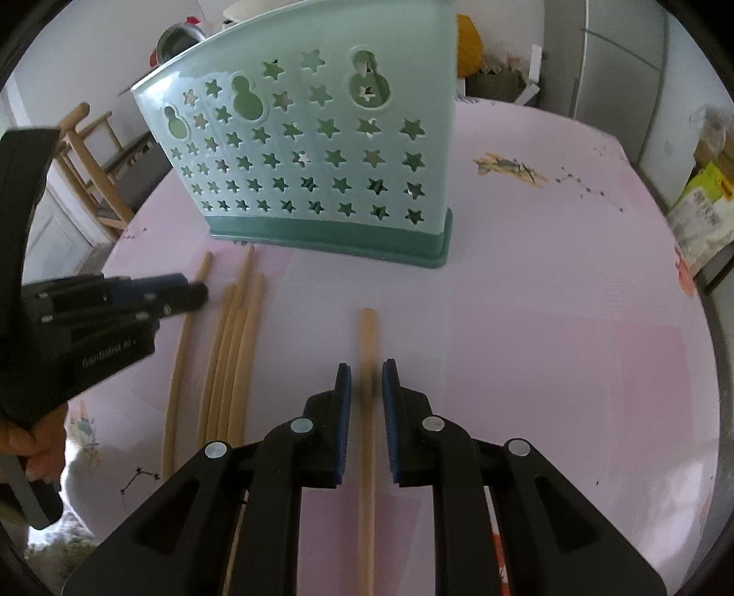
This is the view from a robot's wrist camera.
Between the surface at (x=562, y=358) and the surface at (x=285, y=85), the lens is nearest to the surface at (x=285, y=85).
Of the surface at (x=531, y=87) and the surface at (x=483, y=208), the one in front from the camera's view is the surface at (x=483, y=208).
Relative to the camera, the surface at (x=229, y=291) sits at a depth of 17 centimeters.
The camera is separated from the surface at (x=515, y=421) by 11 centimeters.
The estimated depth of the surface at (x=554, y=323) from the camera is 13 centimeters.
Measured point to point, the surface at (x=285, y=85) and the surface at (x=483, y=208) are 15 centimeters apart.
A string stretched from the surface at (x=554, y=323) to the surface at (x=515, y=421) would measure 6 centimeters.
